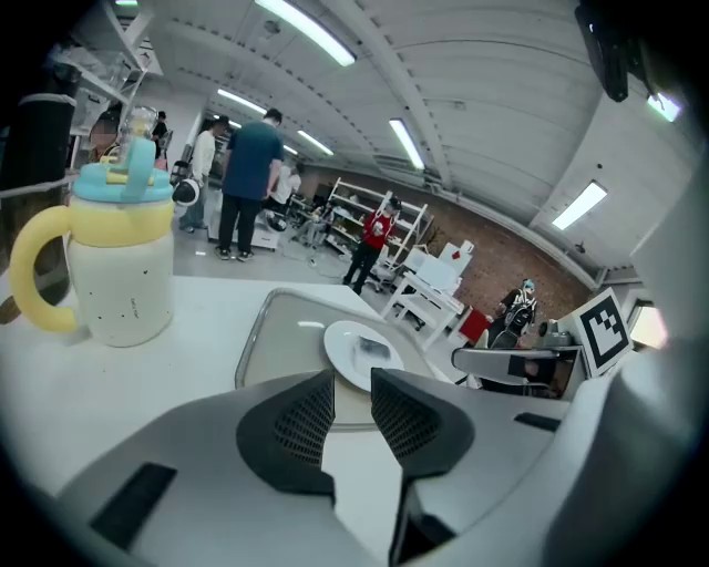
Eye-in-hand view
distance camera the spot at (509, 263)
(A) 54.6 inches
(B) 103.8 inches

(B)

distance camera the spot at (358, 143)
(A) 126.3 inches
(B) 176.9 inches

(A)

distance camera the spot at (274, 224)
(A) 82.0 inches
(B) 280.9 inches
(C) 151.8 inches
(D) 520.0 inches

(A)

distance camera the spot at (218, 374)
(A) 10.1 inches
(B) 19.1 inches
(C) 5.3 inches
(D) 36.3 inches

(C)

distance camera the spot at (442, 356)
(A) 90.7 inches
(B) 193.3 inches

(A)

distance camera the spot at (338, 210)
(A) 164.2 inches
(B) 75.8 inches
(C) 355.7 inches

(A)

